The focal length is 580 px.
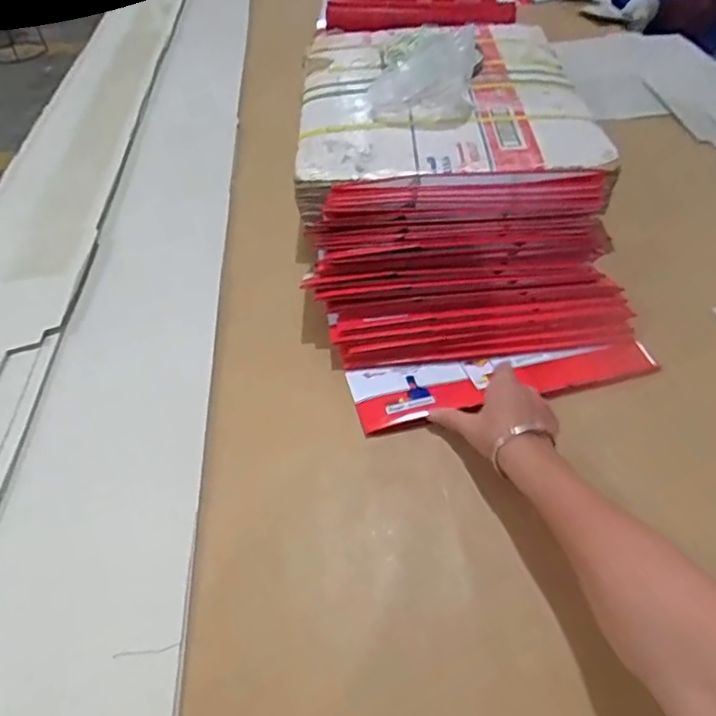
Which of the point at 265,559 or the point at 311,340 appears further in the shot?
the point at 311,340

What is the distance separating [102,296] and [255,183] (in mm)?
381

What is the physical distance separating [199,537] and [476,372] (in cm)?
34.5

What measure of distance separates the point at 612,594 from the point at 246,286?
56.1 centimetres

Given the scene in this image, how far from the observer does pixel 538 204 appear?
72.7 centimetres

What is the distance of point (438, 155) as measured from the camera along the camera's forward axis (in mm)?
809

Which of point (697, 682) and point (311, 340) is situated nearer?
point (697, 682)

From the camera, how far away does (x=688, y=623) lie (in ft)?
1.19

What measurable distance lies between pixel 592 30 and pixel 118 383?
57.92 inches

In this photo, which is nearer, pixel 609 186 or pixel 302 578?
pixel 302 578

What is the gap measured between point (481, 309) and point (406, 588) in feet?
1.10

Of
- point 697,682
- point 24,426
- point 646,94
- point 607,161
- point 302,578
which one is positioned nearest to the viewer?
point 697,682

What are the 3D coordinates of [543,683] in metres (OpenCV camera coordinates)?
(0.147, 0.259, 0.464)

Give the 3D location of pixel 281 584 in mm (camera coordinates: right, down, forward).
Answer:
(-67, 198, 510)

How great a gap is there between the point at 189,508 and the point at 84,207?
58.4cm

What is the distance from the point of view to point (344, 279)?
2.290 feet

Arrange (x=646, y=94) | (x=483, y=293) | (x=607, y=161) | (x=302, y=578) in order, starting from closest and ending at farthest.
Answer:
1. (x=302, y=578)
2. (x=483, y=293)
3. (x=607, y=161)
4. (x=646, y=94)

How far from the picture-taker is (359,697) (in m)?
0.47

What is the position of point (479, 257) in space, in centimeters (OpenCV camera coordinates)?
(14.9, -12.3, 71.3)

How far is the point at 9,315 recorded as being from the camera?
71.1 cm

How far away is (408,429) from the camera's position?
2.020 ft

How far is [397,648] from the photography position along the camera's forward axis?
0.49 metres

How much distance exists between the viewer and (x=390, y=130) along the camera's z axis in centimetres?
83.8
